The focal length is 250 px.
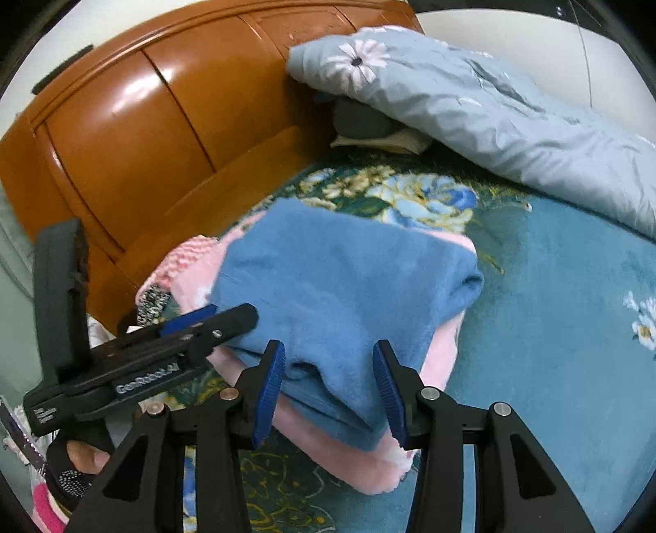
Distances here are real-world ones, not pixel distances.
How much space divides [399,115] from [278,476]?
1.798ft

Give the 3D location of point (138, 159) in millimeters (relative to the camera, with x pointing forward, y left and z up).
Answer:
(339, 364, 236)

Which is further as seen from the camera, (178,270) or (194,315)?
(178,270)

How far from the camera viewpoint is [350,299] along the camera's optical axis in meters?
0.171

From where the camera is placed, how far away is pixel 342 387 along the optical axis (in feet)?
0.403

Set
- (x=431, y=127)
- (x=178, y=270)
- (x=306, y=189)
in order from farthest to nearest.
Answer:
1. (x=306, y=189)
2. (x=178, y=270)
3. (x=431, y=127)

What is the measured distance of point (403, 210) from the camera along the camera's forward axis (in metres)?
0.375

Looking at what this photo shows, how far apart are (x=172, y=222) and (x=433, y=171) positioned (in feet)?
1.767

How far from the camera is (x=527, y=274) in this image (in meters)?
0.227

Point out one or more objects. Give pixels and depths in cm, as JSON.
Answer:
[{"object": "wooden headboard", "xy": [144, 123], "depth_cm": 31.5}, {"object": "blue garment", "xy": [340, 279], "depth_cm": 18.6}]

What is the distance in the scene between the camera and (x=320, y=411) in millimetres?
130

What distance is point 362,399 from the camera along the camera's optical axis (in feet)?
0.385

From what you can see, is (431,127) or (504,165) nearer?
(504,165)

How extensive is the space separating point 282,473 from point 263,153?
0.601m

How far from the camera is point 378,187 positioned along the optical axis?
17.30 inches

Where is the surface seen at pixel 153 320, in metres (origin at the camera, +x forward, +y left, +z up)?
(0.368, 0.310, -0.068)

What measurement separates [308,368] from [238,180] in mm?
505

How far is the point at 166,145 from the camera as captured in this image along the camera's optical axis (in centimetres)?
36.8
